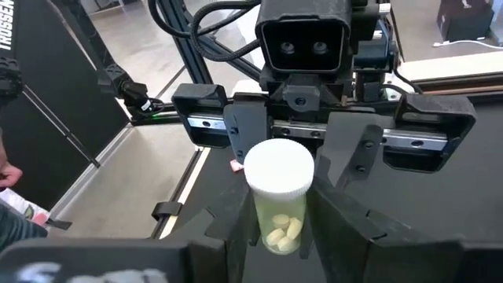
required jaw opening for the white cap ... 3 centimetres
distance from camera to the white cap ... 10 centimetres
